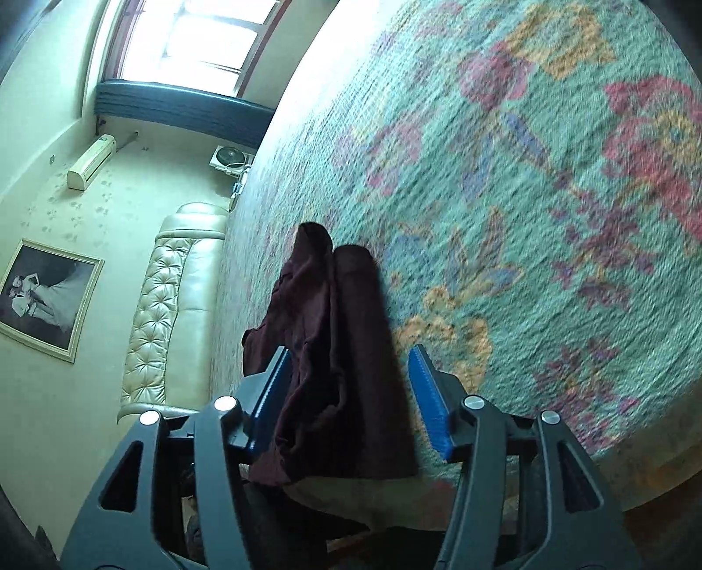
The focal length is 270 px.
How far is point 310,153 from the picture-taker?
461mm

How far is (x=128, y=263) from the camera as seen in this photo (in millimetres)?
1583

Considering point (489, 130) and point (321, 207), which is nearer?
point (489, 130)

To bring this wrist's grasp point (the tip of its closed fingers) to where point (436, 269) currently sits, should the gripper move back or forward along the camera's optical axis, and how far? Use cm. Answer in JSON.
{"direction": "forward", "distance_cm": 3.4}

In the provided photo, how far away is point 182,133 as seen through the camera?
239.7 centimetres

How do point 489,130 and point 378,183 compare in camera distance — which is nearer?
point 489,130

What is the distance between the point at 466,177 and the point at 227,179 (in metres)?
2.877

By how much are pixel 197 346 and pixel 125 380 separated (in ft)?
1.764

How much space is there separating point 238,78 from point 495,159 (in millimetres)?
3279

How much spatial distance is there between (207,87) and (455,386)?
3552 millimetres

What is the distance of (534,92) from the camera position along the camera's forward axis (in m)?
0.097

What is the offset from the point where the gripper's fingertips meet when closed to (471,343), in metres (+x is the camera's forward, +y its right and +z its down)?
(0.002, 0.064, -0.006)

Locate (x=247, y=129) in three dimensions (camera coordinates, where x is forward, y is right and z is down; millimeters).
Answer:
(2504, -1140, -1758)

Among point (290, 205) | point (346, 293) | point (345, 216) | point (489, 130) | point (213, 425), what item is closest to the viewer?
point (213, 425)

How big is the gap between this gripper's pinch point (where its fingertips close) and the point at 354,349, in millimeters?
50

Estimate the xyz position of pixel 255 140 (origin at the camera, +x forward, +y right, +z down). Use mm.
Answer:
(2628, -1064, -1658)

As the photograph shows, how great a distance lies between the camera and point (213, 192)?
2.334 metres

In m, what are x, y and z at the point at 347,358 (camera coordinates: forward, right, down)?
(0.180, -0.001, 0.050)

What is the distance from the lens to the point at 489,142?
0.131 meters

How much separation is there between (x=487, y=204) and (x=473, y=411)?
0.369 feet

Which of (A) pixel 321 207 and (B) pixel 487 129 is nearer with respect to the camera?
(B) pixel 487 129

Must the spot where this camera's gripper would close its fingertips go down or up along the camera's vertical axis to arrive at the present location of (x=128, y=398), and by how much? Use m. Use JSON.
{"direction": "down", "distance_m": 0.597}

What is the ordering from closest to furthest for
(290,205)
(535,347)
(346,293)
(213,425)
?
(213,425), (535,347), (346,293), (290,205)

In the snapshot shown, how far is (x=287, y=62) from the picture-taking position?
6.737 ft

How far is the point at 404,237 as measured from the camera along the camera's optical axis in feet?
0.642

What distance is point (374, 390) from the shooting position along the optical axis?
16.0 centimetres

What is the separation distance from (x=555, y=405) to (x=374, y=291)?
14.6cm
